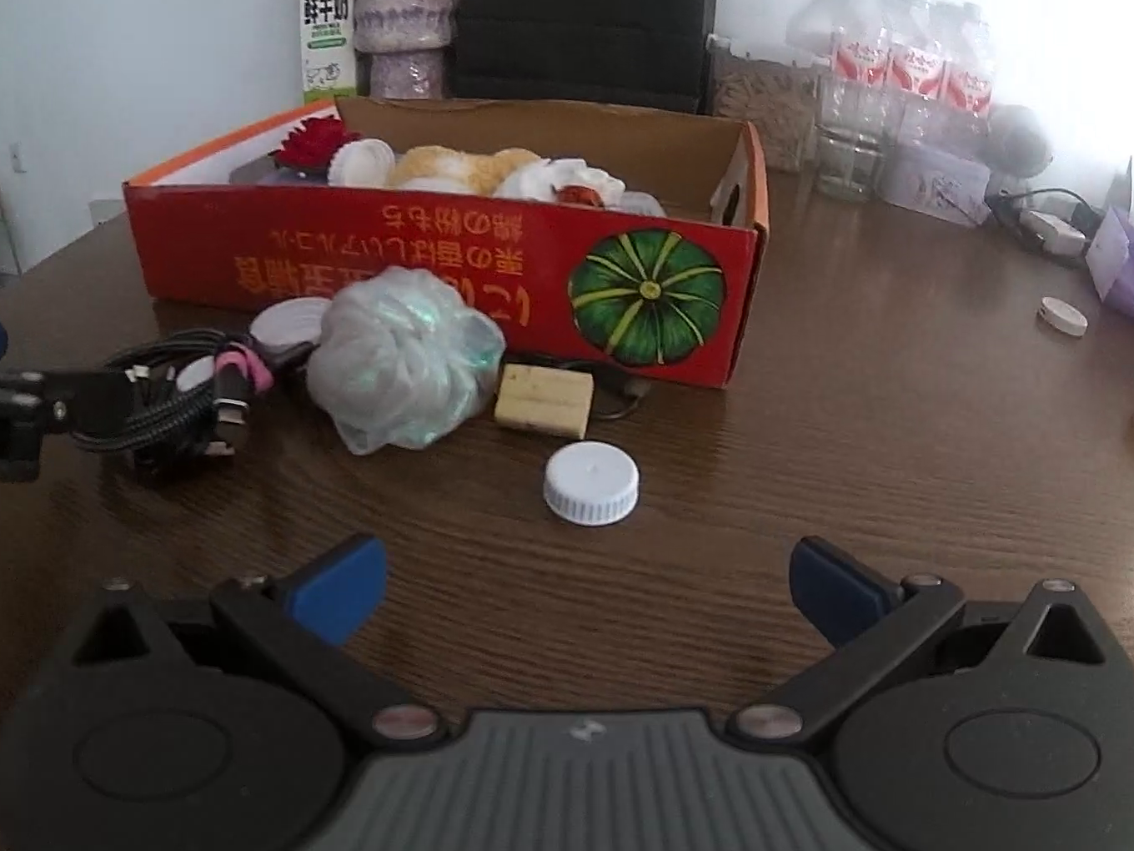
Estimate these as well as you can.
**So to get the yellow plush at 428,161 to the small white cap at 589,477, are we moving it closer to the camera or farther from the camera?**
closer

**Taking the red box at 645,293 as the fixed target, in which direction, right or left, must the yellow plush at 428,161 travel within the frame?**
right

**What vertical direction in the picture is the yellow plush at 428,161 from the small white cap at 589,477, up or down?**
up

